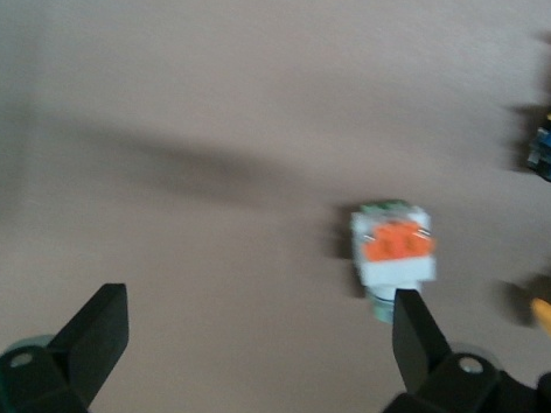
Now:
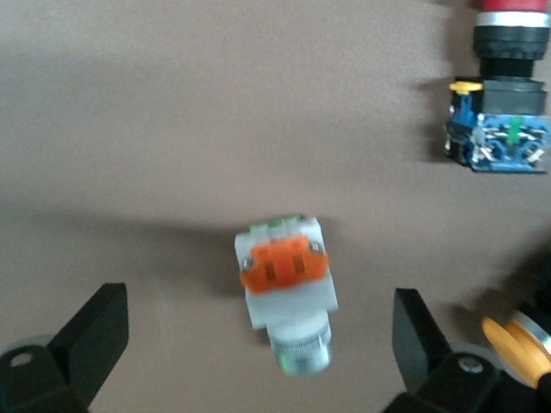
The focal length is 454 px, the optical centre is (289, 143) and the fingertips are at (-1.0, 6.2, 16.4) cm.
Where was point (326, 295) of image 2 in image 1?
[428, 269]
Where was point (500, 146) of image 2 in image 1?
out of view
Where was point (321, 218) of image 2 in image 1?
[424, 207]
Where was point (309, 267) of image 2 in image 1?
[418, 247]
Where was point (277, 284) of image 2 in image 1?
[390, 256]
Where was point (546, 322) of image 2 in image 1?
out of view
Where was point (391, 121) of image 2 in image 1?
[489, 134]
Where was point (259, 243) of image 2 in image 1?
[379, 222]
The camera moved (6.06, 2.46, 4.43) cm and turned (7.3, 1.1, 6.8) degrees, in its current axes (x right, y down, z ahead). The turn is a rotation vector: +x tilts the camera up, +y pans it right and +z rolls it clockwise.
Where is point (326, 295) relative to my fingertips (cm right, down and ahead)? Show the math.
Match in image 1: (428, 269)
Lens distortion: small
With the camera's turn undone = (428, 269) rotated by (-7.3, -1.1, -6.8) degrees = (442, 315)
Shift in x = 442 − 326 = 116 px
Pixels from centre = 442 − 289 = 153 px
Depth = (focal length × move right − pixels from centre × move ahead) / shift = (454 × 6.06 − 153 × 4.43) / 116 = (2751.24 − 677.79) / 116 = 2073.45 / 116 = 17.9 cm
Right of the camera = (x − centre x) × depth / focal length = (326 − 289) × 17.9 / 454 = 1.5 cm
Down from the camera = (y − centre y) × depth / focal length = (295 − 143) × 17.9 / 454 = 6.0 cm
Offset = (right, down, depth) − fingertips = (1.5, 6.0, 17.9) − (-1.0, 6.2, 16.4) = (2.5, -0.2, 1.5) cm
Between the fingers? maybe
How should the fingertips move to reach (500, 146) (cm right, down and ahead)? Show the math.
Match in image 1: out of view, so can't triangulate
Depth by eye ≈ 18.5 cm
Right of the camera = (x − centre x) × depth / focal length = (500 − 289) × 18.5 / 454 = 8.6 cm
Down from the camera = (y − centre y) × depth / focal length = (146 − 143) × 18.5 / 454 = 0.1 cm
Offset = (right, down, depth) − fingertips = (8.6, 0.1, 18.5) − (-1.0, 6.2, 16.4) = (9.6, -6.1, 2.1) cm
Between the fingers? no
